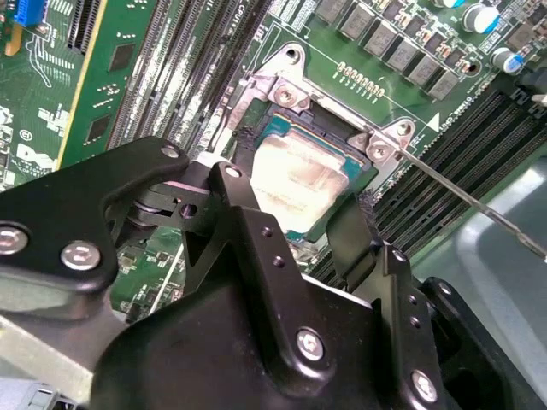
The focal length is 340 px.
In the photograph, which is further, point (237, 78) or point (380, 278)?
point (237, 78)

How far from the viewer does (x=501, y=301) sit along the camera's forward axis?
0.469 feet

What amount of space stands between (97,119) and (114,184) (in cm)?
5.5

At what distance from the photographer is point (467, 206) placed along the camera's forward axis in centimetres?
16.2

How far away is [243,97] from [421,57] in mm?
68

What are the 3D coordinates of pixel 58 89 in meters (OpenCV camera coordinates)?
(-0.086, -0.046, 0.135)

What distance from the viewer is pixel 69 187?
0.238ft

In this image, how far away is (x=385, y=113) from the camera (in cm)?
13.9

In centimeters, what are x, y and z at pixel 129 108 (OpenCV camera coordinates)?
(-5.7, -3.8, 13.5)

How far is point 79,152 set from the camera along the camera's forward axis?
0.125m

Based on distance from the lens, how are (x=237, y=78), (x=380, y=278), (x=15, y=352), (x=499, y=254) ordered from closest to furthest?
(x=15, y=352), (x=380, y=278), (x=237, y=78), (x=499, y=254)

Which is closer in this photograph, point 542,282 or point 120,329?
point 120,329

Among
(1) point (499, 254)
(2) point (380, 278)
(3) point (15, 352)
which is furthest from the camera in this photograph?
(1) point (499, 254)

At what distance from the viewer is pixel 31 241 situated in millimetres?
58

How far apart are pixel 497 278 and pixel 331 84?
0.369 feet

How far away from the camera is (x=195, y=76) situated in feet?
0.426

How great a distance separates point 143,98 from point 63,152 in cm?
3.7

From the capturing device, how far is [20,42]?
0.120m

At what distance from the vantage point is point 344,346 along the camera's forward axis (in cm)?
7.5

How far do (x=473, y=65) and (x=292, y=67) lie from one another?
0.069m

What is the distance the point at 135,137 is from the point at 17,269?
0.328 feet

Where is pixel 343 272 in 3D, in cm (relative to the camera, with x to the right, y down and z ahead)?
(2.7, 2.6, 12.8)

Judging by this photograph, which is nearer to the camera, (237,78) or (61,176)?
(61,176)
